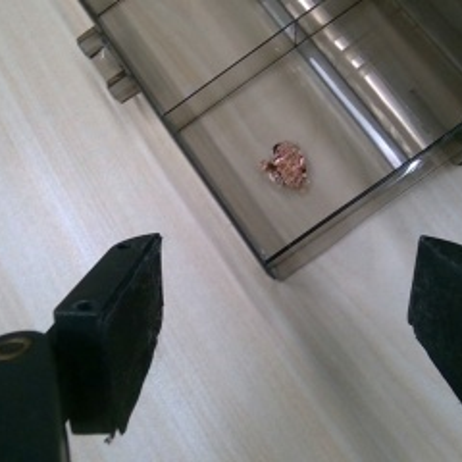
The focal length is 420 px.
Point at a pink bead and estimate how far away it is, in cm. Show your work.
Pixel: (285, 162)
Edges: (272, 154), (307, 179)
Apparent size = √((307 − 272)² + (179 − 154)²) = 43 px
Physical size ≈ 1.8 cm
Depth = focal length × physical size / apparent size = 420 × 1.8 / 43 = 17.6 cm
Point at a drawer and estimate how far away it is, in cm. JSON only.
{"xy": [339, 126], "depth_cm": 17.9}
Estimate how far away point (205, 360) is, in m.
0.17
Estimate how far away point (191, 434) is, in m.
0.17
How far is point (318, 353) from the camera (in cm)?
16.7
